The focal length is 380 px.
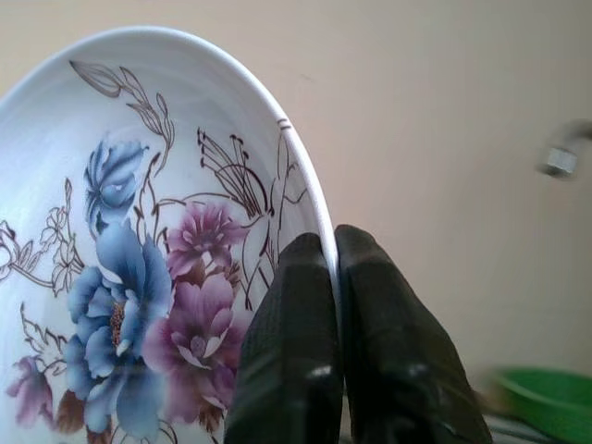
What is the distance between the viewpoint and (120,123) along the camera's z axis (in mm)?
153

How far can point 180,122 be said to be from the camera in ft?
0.46

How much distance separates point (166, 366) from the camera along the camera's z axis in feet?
0.42

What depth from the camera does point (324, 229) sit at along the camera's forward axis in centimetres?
8.4

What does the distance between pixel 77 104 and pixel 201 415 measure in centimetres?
13.1

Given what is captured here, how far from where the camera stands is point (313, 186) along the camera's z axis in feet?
0.29

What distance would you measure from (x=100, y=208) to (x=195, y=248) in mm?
53

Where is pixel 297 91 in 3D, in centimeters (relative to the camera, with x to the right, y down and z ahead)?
(0.0, -18.0, 53.2)

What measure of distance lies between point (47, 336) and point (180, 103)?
109mm

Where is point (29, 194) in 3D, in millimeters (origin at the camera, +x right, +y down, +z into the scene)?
(-118, -10, 163)

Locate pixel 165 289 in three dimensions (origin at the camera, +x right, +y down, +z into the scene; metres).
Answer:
(-0.048, 0.026, 0.135)

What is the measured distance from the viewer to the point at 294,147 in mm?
92

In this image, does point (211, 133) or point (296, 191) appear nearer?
point (296, 191)

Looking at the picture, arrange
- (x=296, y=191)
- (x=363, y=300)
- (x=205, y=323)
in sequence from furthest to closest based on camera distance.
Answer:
1. (x=205, y=323)
2. (x=296, y=191)
3. (x=363, y=300)

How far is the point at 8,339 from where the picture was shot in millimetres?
154

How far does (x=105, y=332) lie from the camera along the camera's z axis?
0.14m

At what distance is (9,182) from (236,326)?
4.88 inches

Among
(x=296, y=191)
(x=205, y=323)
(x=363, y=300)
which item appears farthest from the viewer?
(x=205, y=323)

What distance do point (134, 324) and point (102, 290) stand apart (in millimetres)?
22

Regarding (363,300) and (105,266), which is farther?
(105,266)

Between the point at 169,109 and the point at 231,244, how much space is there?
58 mm

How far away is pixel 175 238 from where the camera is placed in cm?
13.8
